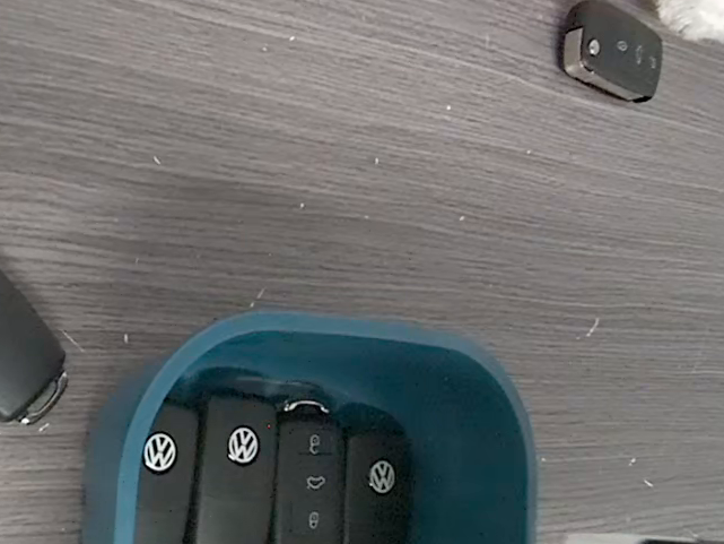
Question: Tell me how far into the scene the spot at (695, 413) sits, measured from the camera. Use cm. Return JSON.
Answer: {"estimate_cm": 49.4}

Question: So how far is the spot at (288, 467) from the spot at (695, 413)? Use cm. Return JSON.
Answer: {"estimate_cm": 30.3}

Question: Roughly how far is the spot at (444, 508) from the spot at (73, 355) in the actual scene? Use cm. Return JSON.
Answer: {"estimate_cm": 15.2}

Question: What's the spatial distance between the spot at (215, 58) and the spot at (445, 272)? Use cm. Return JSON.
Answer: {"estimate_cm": 14.1}

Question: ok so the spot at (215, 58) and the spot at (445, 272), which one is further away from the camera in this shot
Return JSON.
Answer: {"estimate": "spot at (445, 272)"}

